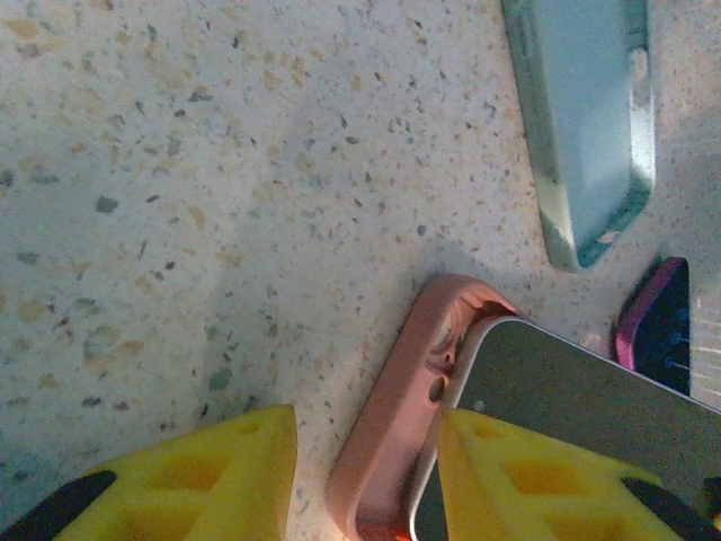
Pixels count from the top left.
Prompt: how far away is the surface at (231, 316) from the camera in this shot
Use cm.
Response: 8.8 cm

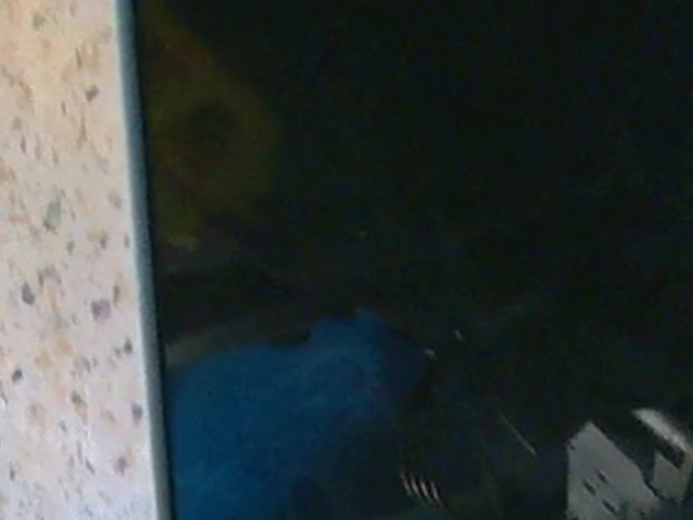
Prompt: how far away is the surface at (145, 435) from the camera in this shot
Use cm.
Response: 10.0 cm

